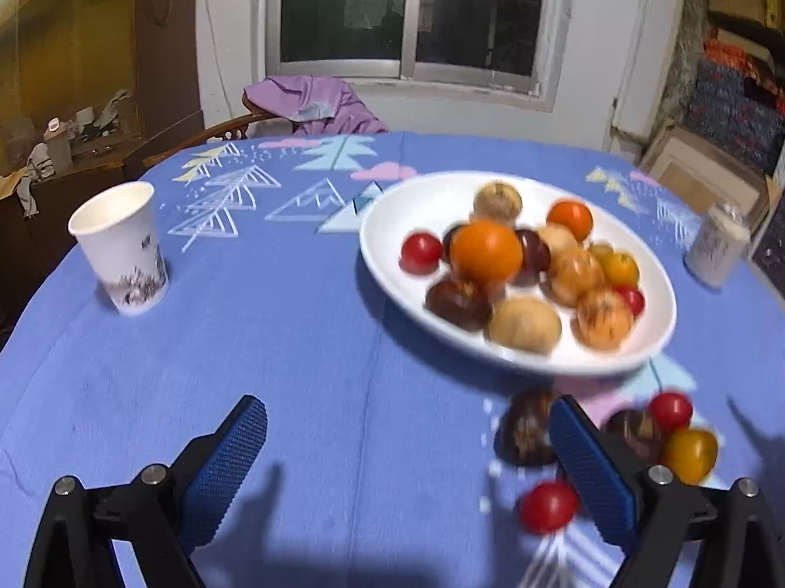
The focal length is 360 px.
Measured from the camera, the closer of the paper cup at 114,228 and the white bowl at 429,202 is the paper cup.
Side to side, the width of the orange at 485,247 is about 47mm.
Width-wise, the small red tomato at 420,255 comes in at 27mm.
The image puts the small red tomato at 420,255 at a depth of 248mm.
